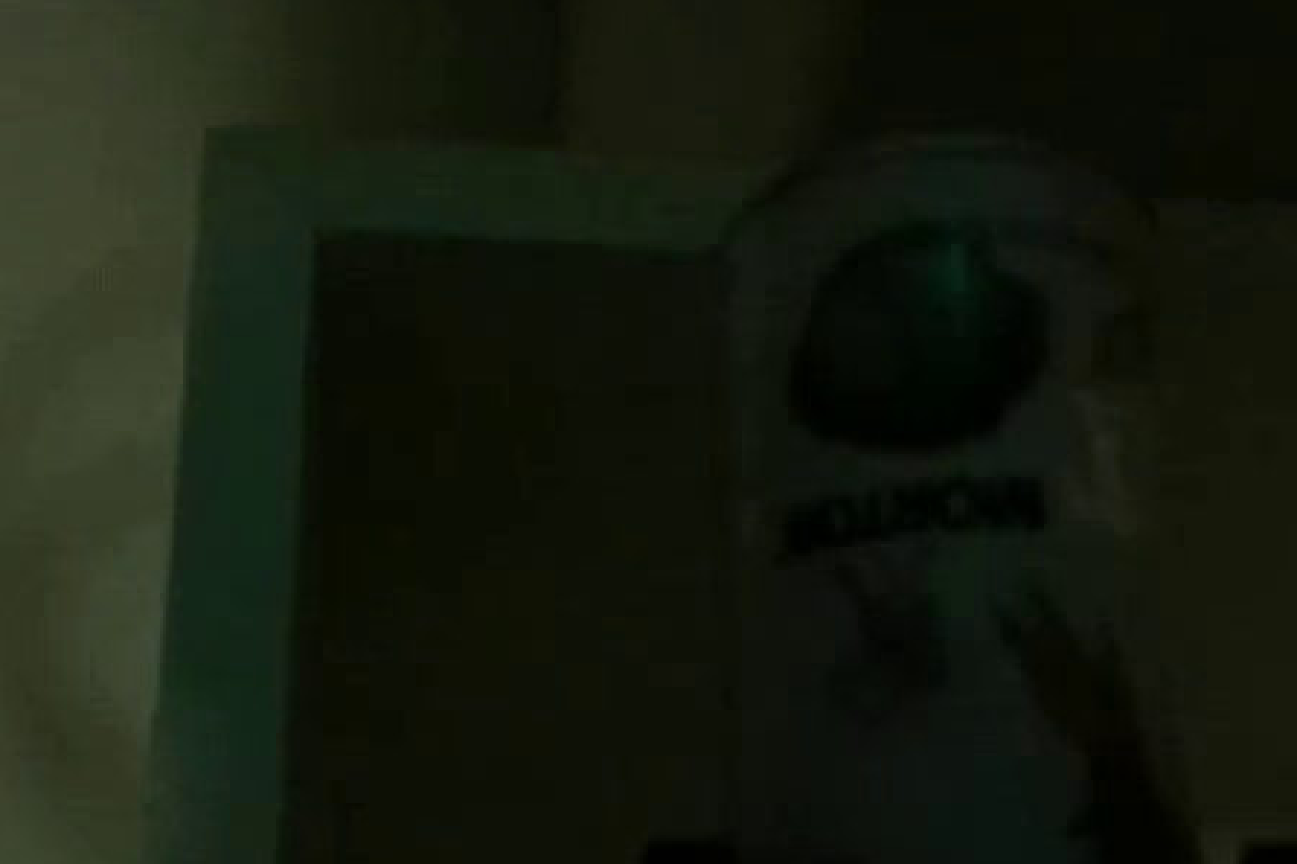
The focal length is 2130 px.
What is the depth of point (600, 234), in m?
0.246
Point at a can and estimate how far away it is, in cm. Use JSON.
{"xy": [958, 769], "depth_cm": 16.1}
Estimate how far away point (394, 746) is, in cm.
37.7
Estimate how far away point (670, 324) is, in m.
0.261
